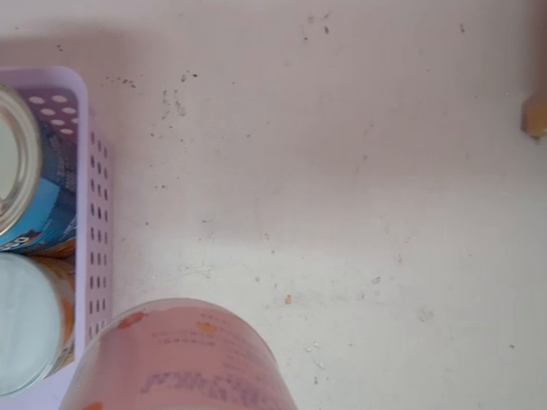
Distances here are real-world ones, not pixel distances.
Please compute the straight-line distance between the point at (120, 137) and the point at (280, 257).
15.3 centimetres
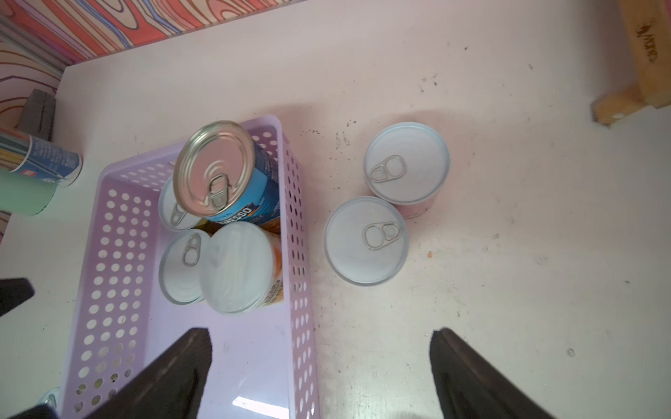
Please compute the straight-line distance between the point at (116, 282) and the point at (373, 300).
32.4 centimetres
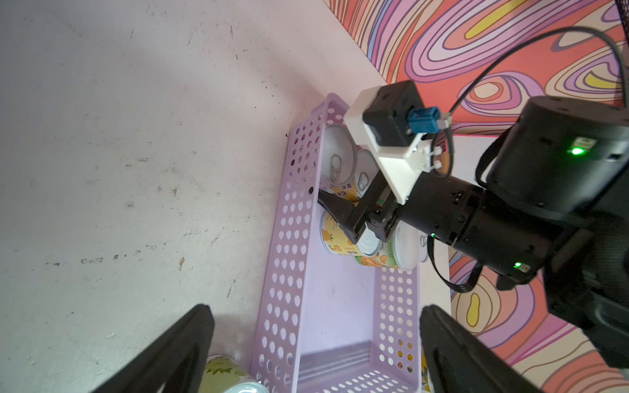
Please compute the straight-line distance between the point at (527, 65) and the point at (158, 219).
79.6 centimetres
